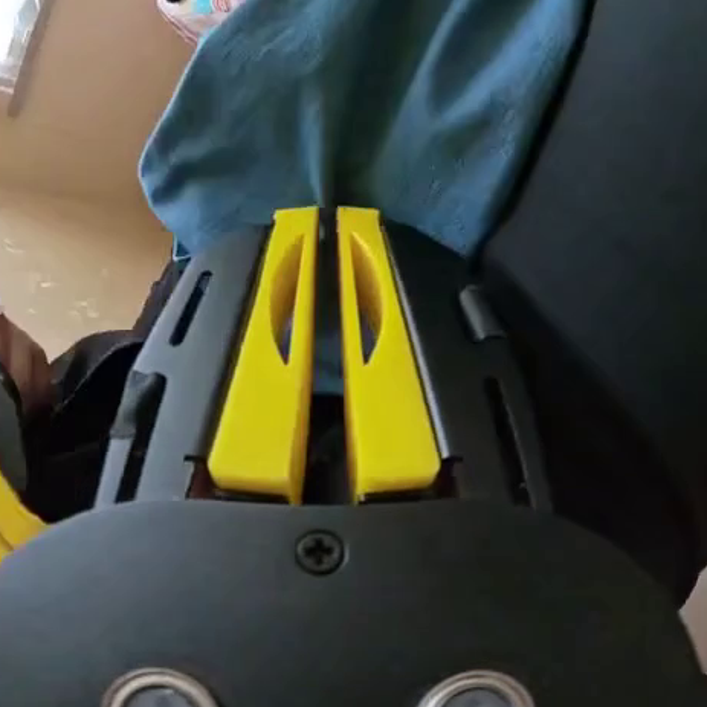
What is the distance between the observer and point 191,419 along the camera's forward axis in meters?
0.070

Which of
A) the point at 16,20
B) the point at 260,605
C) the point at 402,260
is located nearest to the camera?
the point at 260,605

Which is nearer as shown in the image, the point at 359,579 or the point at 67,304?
the point at 359,579

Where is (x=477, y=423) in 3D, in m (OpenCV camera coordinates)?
(0.021, 0.013, 0.073)

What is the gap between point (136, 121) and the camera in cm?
131.3

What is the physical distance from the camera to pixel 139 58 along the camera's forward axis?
3.800ft

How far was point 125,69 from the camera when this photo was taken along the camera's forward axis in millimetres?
1159

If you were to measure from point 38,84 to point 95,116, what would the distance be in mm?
251

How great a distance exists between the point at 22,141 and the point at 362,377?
174.2cm

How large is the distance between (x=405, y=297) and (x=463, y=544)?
52mm

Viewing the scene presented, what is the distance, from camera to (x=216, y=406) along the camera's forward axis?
7.2 centimetres

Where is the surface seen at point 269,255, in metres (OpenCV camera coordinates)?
(-0.020, -0.022, 0.097)

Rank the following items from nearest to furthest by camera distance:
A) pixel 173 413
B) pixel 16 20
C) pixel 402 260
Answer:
pixel 173 413 < pixel 402 260 < pixel 16 20

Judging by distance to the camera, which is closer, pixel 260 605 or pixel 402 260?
pixel 260 605

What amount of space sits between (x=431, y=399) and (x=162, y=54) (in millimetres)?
1709

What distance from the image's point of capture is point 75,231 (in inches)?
47.54

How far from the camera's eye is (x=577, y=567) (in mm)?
53

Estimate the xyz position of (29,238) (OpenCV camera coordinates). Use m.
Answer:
(-0.983, -0.283, 1.029)

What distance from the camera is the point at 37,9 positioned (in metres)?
0.870

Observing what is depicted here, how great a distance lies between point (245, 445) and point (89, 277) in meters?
1.257

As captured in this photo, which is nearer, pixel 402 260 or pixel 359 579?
pixel 359 579

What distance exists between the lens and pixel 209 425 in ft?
0.231

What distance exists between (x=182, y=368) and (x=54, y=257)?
1.300 meters
